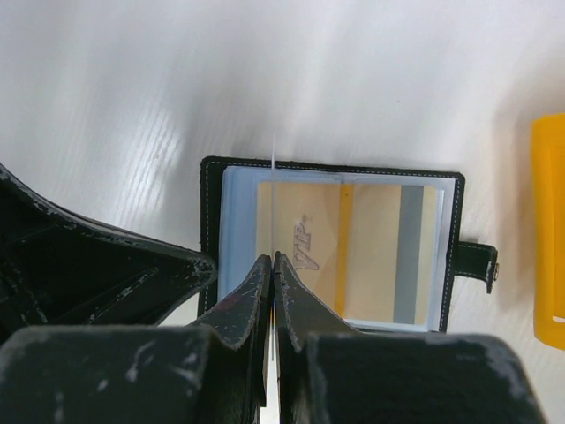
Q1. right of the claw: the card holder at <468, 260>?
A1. yes

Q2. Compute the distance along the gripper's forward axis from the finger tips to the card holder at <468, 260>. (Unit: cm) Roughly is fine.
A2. 3

